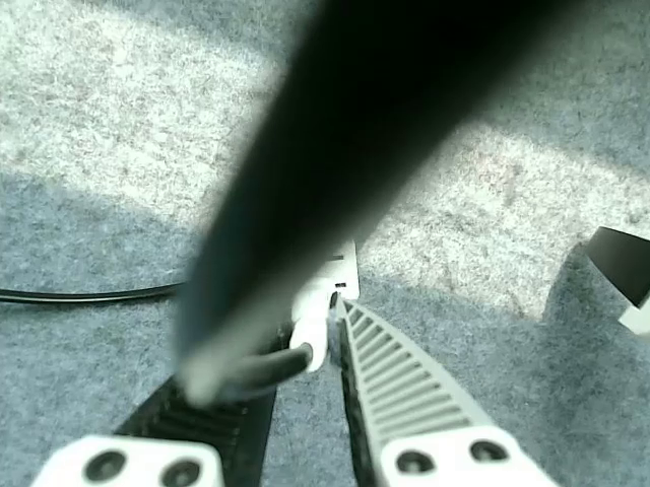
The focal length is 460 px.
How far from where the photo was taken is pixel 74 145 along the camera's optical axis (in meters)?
0.19

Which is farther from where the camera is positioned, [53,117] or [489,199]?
[489,199]

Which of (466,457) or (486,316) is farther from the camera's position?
(486,316)

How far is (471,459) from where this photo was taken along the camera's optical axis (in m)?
0.07

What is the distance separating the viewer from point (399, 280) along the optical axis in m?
0.22

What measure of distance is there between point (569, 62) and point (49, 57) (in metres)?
0.24

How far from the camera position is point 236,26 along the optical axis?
199 mm

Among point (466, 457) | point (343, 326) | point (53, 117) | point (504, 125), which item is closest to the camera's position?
point (466, 457)

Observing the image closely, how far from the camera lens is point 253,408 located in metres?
0.09

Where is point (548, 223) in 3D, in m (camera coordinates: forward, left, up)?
(0.233, -0.113, 0.010)

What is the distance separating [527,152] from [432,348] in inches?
4.24

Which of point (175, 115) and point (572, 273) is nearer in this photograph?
point (175, 115)

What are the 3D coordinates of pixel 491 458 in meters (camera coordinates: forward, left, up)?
(0.076, -0.027, -0.035)

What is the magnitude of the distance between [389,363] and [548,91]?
185 millimetres

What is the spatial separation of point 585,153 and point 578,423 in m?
0.14

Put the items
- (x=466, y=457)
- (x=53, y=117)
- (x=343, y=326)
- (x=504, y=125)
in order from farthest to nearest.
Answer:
(x=504, y=125) → (x=53, y=117) → (x=343, y=326) → (x=466, y=457)

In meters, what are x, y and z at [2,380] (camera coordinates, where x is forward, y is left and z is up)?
(0.195, 0.138, -0.059)

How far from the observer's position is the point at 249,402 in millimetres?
93

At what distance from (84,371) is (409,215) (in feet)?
0.53

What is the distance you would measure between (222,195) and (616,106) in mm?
201

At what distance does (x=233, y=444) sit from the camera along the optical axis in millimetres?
80

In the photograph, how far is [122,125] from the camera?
0.639ft

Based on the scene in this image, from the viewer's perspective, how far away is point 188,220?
203 mm
